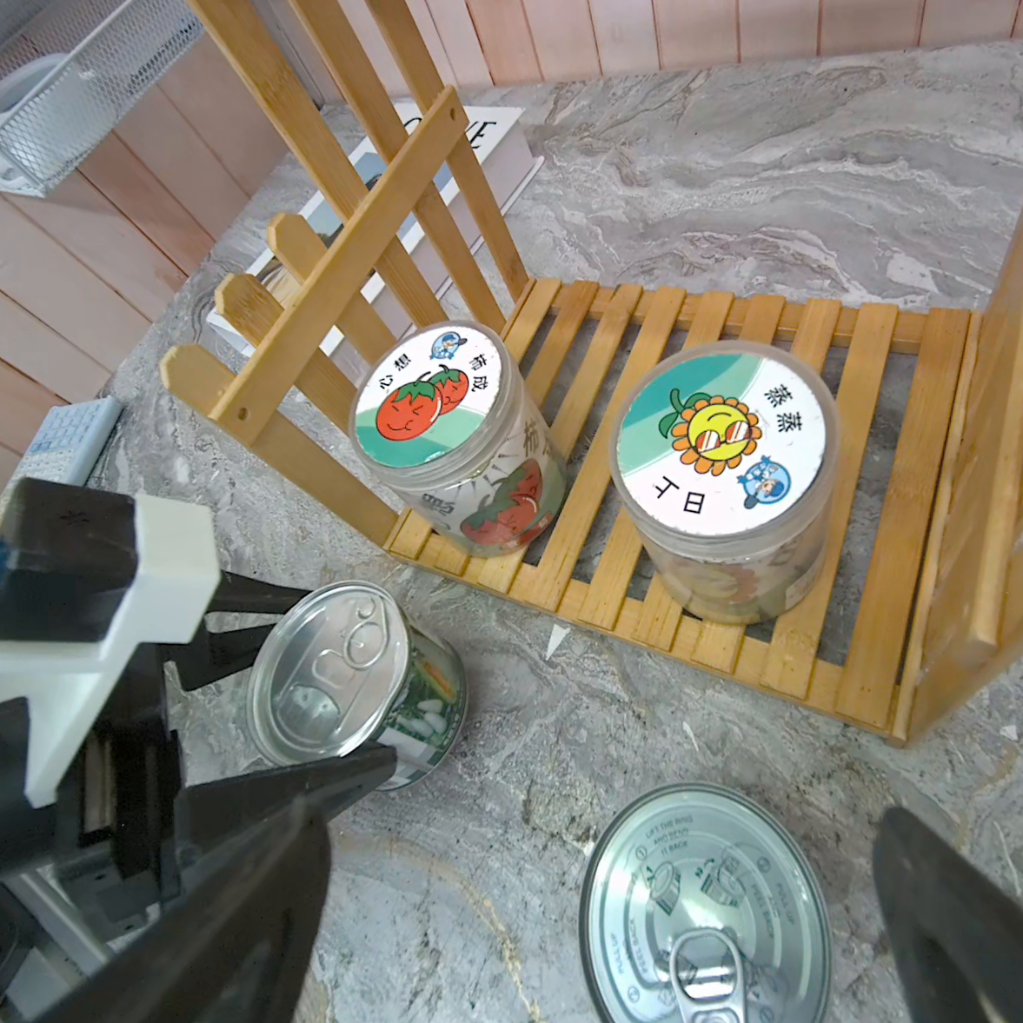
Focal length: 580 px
1. how long the silver pull-tab can @ (358, 667) is?
3.7 inches
2. How much distance separates the camera from the sunflower-lid jar @ (721, 452)?
8.3 inches
3. Measure the sunflower-lid jar @ (721, 452) to the silver pull-tab can @ (358, 667), straight line.
6.7 inches
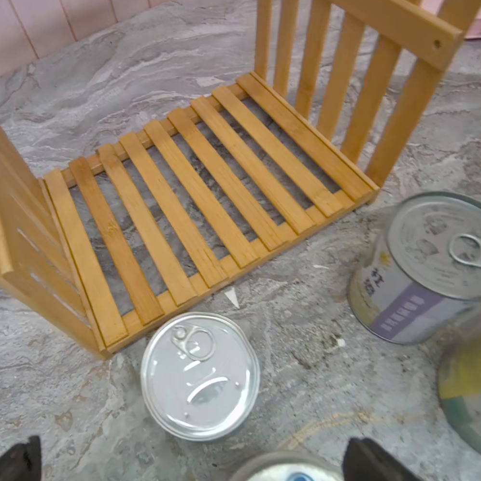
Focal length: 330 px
4. How much distance separates the camera from the purple-labelled can @ (433, 267)?
7.8 inches
5. Measure the purple-labelled can @ (433, 267) to the plain silver pull-tab can @ (199, 375), straight line.
6.2 inches
